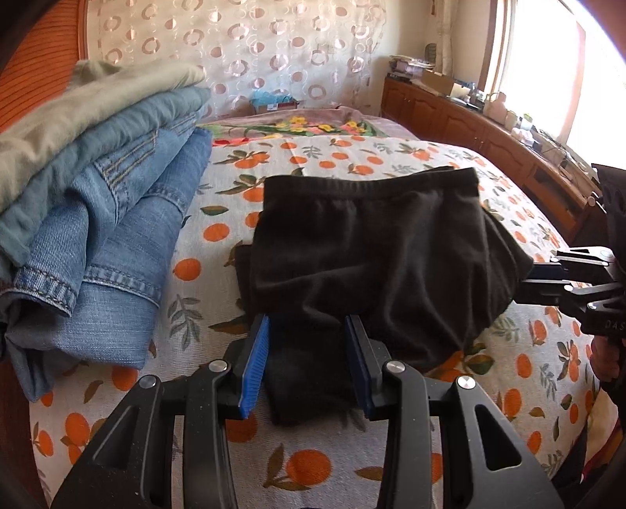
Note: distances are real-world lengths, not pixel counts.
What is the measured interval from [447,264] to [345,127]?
1108 mm

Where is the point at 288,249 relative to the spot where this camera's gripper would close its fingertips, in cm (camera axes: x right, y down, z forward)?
(-1.1, -4.4, 1.3)

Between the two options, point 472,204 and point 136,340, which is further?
point 472,204

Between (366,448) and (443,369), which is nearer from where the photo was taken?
(366,448)

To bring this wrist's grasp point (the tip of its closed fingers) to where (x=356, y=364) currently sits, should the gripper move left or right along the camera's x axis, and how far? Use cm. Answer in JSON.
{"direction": "right", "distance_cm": 1.9}

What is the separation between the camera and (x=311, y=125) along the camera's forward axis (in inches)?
39.69

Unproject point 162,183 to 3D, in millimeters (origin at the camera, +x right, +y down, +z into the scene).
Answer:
(-99, -55, 136)

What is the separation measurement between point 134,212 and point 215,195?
9.5 cm

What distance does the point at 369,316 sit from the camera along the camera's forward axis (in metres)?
0.122

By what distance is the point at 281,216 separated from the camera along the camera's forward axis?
0.474 feet

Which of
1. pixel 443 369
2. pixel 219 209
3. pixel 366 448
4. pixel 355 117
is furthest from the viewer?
pixel 355 117

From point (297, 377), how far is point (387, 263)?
0.078 meters

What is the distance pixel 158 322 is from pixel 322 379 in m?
0.098

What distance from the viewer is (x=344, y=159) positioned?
0.864 ft

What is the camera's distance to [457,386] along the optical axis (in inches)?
2.43

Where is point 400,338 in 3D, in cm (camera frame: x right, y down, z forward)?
(4.8, 3.8, 11.5)

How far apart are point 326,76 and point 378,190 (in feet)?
6.309

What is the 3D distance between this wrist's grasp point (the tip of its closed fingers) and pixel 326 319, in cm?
1.5

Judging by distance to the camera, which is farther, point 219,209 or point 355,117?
point 355,117

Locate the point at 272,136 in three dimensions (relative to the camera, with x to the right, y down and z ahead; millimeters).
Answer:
(-149, -532, 902)

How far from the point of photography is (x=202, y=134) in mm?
209

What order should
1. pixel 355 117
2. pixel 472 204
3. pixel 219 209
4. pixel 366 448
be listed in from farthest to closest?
pixel 355 117 > pixel 219 209 > pixel 472 204 > pixel 366 448

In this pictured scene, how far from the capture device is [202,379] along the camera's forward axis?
67 millimetres

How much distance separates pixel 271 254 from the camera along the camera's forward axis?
143mm

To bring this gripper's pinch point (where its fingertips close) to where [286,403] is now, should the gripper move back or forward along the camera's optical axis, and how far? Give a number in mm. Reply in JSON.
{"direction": "back", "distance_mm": 31}

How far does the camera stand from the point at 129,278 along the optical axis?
101 millimetres

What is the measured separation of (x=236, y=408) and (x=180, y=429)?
5.9cm
